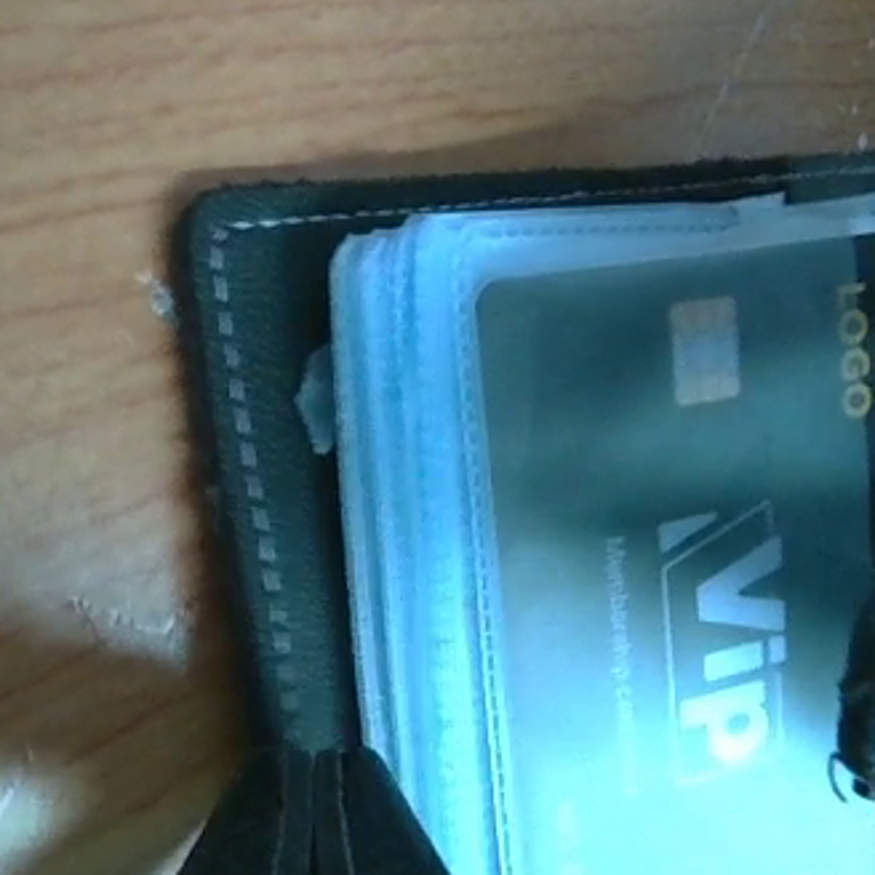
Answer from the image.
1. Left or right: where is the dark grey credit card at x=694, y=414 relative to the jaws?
right
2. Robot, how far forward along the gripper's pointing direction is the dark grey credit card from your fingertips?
roughly 32 mm
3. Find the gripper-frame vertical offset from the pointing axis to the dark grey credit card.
26 mm up
